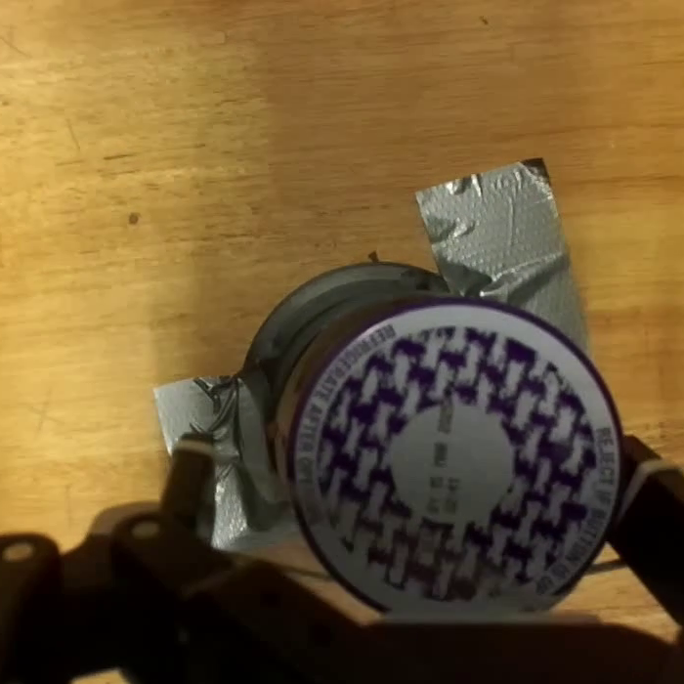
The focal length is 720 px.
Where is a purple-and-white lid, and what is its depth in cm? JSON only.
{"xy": [451, 448], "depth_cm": 14.2}
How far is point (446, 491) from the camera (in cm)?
14.3
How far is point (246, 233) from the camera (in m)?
0.28
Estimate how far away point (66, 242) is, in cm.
27.8
